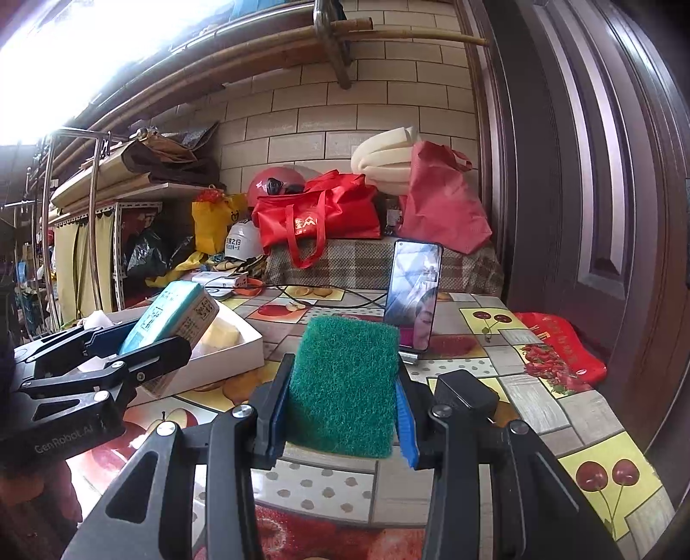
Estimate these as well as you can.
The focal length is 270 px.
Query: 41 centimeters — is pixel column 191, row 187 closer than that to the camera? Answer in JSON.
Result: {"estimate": false}
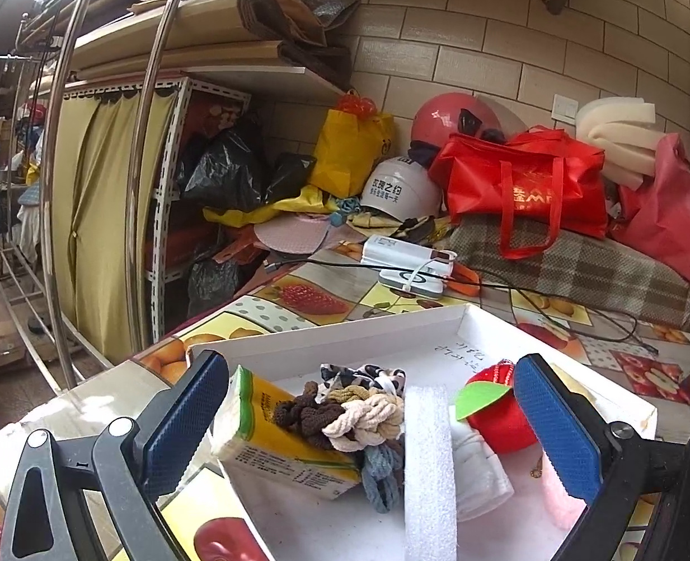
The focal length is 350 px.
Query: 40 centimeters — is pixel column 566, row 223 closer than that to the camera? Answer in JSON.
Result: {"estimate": false}
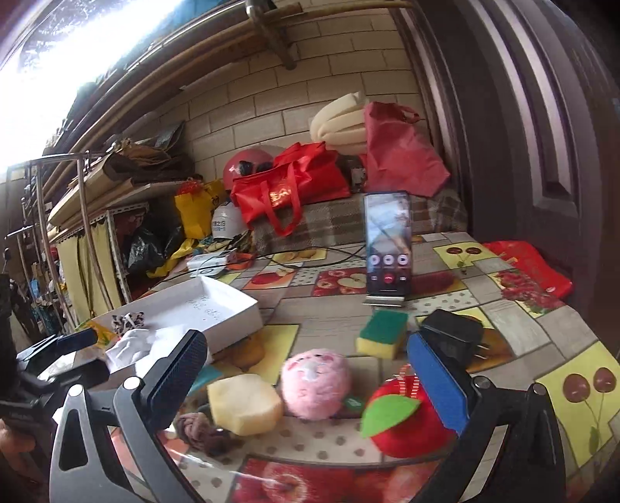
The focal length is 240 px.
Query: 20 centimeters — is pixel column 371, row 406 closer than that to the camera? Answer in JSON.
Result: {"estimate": true}
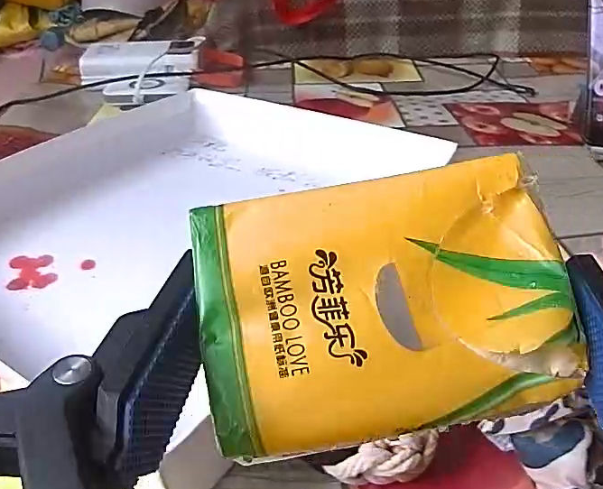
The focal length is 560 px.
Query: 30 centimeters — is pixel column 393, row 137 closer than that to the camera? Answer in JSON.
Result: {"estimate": false}
